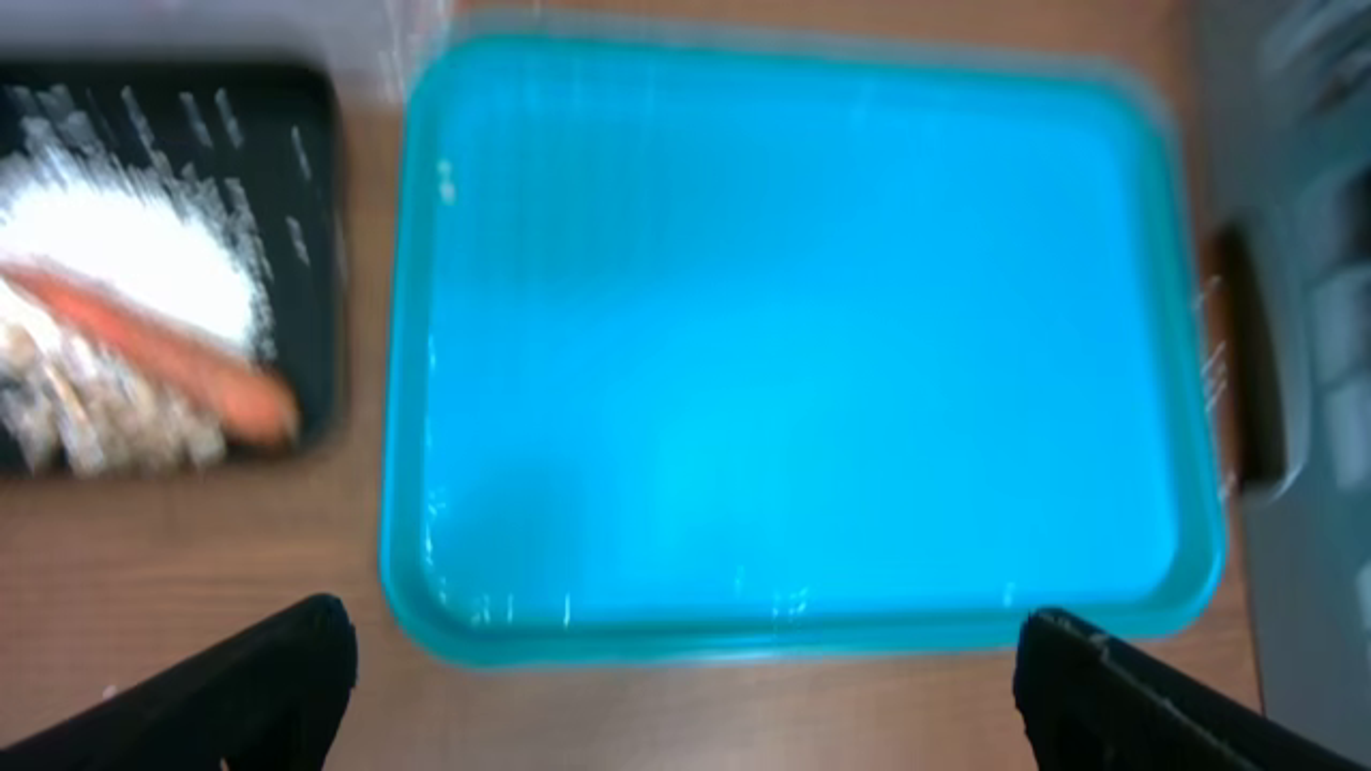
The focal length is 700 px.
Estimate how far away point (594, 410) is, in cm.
33.4
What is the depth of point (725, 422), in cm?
34.3
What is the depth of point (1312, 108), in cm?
35.4
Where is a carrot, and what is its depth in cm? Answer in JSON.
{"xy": [226, 386], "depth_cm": 28.5}
